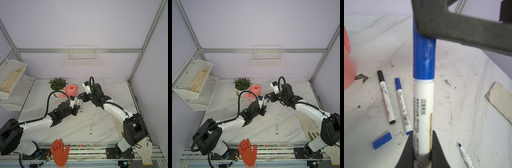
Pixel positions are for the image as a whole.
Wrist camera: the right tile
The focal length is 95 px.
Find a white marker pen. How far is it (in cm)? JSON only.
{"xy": [423, 102], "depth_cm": 5.7}
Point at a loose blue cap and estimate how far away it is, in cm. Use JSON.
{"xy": [382, 140], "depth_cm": 18.2}
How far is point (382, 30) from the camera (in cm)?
36.6
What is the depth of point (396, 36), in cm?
37.0
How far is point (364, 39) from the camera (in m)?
0.315
